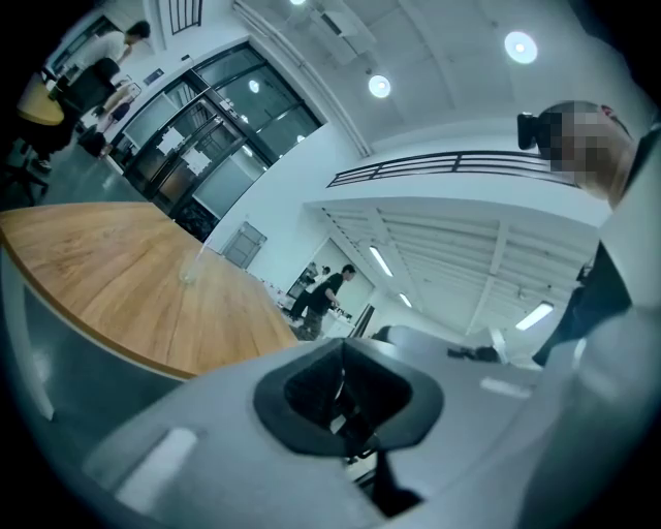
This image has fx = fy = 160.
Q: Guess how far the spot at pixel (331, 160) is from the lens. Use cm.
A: 333
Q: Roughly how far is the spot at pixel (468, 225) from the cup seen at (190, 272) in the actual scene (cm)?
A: 232
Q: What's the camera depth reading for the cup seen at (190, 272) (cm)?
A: 46
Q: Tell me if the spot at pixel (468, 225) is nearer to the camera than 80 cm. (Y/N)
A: N
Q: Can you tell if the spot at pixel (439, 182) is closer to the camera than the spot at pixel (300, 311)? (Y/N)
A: Y
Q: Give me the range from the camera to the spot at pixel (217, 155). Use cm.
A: 227
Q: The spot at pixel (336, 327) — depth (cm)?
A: 372
